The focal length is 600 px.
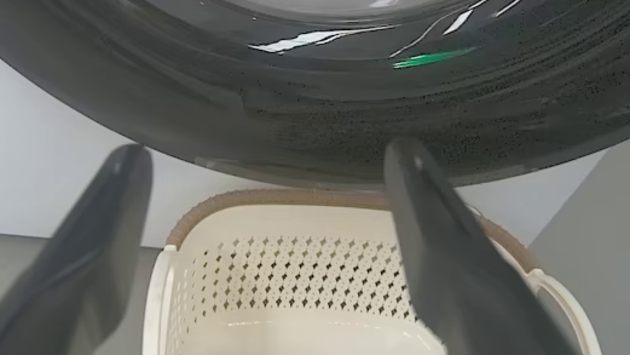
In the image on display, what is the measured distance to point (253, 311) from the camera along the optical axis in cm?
55.4

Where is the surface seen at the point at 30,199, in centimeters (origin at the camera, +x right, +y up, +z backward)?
(-24.1, -2.0, -49.6)

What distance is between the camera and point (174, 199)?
1.611ft

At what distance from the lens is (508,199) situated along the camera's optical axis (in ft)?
1.73

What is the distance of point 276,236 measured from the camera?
0.50m

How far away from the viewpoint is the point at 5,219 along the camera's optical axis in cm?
51.8

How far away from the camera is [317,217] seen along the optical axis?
0.50 m

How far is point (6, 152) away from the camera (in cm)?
44.7

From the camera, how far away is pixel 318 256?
0.53 m

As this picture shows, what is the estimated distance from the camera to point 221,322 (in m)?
0.54
